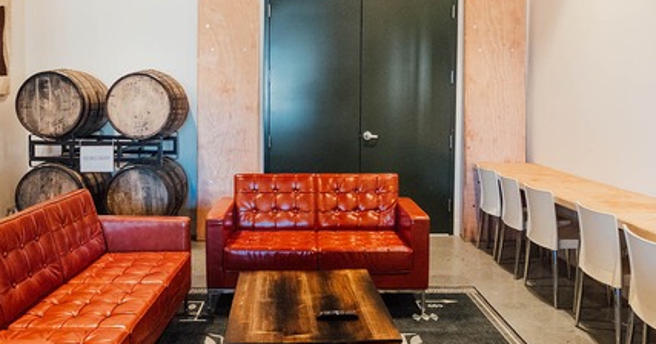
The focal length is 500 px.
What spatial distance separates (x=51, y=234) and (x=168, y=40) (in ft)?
9.65

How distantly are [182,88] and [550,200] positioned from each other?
11.1 feet

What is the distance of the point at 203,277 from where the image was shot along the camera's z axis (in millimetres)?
4051

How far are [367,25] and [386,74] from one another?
538mm

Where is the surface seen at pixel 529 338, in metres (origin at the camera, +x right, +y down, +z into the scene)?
(1.18, 0.97, 3.14)

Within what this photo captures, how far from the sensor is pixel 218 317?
3.32m

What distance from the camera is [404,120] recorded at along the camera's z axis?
5.25 metres

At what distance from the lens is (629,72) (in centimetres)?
375

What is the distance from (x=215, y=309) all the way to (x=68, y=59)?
3.34m

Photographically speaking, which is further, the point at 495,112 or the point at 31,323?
the point at 495,112

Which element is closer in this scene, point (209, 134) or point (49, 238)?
point (49, 238)

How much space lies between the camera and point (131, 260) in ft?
10.3

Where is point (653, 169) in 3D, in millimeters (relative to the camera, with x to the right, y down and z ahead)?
(2198, -30, 3546)

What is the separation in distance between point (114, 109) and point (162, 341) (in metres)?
2.14

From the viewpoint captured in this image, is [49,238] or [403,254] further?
[403,254]

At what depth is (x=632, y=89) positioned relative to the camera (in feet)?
12.2

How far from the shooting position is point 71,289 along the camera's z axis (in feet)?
8.69

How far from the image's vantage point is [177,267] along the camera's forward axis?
3017 mm

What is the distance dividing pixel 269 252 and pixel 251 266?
0.50ft

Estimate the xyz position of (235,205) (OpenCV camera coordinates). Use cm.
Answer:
(-71, 24, 384)

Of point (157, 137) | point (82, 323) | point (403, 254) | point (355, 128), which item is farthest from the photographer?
point (355, 128)

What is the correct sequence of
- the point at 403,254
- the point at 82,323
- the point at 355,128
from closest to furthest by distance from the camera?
the point at 82,323 → the point at 403,254 → the point at 355,128

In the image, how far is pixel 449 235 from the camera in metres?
5.47
